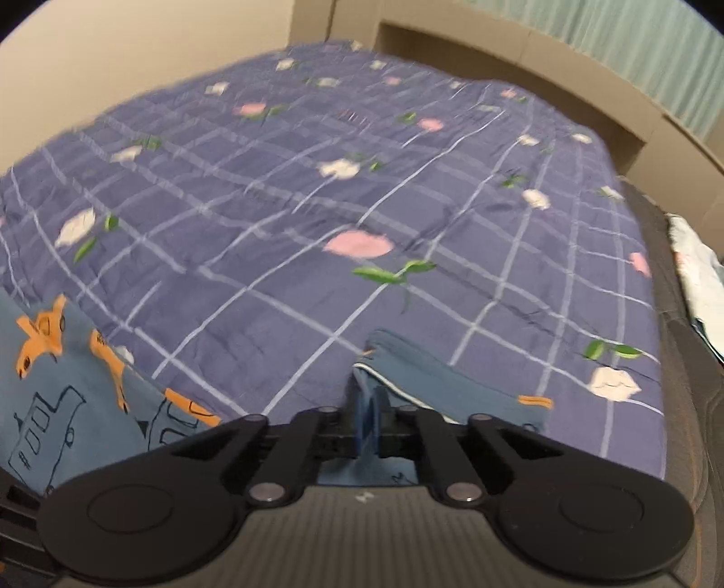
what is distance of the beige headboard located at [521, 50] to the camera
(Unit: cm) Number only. 97.8
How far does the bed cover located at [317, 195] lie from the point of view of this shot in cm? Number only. 31.5
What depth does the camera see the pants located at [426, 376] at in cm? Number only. 19.0
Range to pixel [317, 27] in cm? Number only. 126.9
